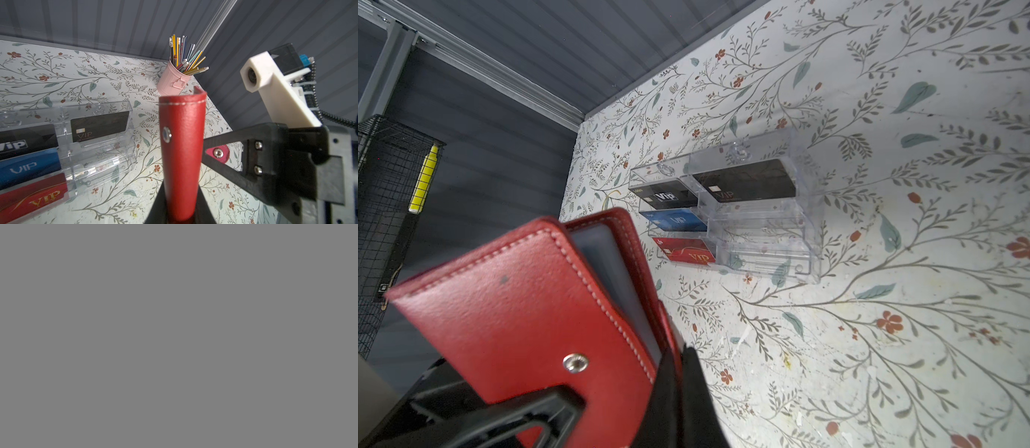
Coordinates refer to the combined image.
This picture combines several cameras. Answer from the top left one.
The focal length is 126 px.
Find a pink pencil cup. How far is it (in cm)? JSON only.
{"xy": [174, 82], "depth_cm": 41.0}
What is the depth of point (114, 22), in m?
0.41
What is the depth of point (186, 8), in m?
0.50
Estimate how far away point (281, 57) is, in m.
0.13
